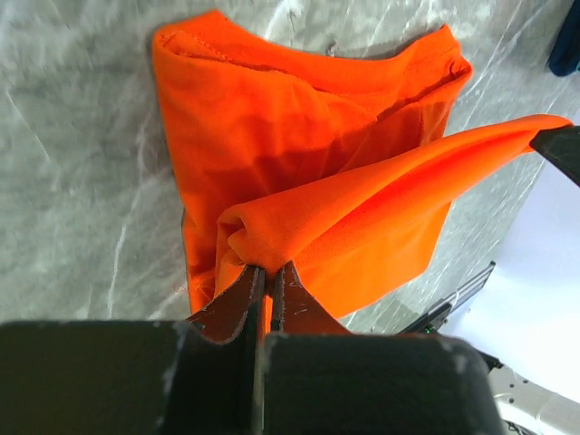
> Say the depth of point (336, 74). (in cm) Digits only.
19.8
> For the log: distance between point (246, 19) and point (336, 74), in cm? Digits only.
6.2
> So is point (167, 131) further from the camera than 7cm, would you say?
yes
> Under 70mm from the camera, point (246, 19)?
no
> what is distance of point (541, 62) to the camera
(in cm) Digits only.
38.6
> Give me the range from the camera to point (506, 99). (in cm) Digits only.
37.7
